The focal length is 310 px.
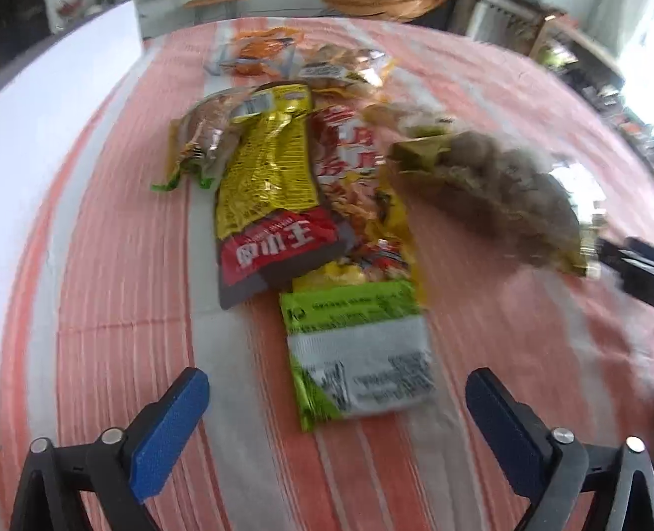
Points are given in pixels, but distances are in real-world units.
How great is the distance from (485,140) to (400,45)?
0.980 ft

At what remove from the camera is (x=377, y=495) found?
3.53 inches

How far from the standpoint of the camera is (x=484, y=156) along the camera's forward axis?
0.126 meters

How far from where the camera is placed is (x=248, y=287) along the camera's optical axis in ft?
0.396

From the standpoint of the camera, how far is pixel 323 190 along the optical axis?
0.460 ft

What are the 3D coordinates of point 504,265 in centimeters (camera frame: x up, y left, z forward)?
(0.1, -9.7, 14.9)

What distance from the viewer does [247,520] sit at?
0.081 metres

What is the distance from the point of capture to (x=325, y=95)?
21.0cm

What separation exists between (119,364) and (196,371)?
0.045 m

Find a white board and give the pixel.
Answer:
(8, 218)

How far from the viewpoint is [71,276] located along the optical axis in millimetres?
125

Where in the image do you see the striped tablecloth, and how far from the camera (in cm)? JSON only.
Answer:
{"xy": [108, 288], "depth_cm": 12.4}

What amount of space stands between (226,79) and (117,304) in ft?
0.726

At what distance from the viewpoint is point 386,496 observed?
0.090 m

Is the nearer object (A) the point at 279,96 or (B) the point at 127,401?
(B) the point at 127,401

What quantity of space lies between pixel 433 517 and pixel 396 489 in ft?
0.071

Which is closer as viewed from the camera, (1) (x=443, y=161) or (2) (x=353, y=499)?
(2) (x=353, y=499)

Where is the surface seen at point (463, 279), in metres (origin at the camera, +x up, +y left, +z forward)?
(-0.006, -0.068, 0.142)

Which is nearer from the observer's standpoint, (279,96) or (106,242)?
(106,242)
